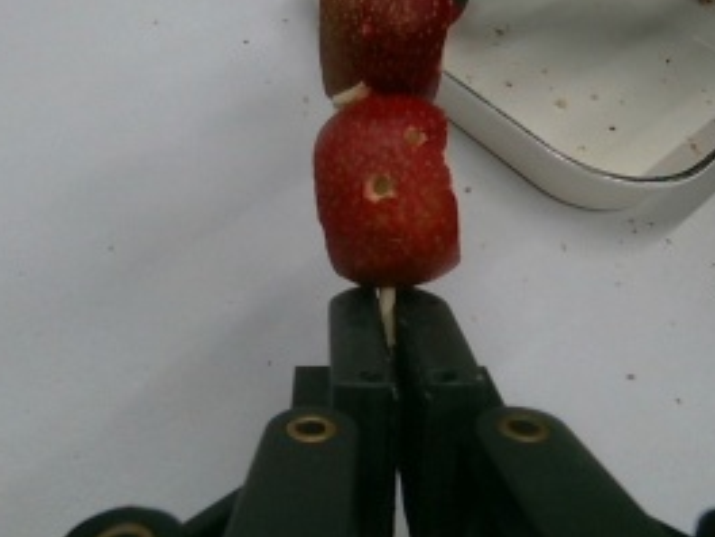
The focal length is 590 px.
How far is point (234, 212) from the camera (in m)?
0.157
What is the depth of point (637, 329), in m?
0.147
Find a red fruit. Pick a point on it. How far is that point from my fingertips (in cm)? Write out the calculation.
Where the fingertips would meet: at (372, 340), depth ~ 11.4 cm
Red fruit: at (388, 204), depth ~ 7.6 cm
Forward = object depth - fingertip depth = 7.6 - 11.4 = -3.8 cm
Right of the fingertips ~ -0.1 cm
Down from the fingertips ~ -2.0 cm
Straight-line distance = sqrt(forward**2 + right**2 + down**2) = sqrt((-3.8)**2 + (-0.1)**2 + (-2.0)**2) = 4.3 cm
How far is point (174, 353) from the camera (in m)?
0.134
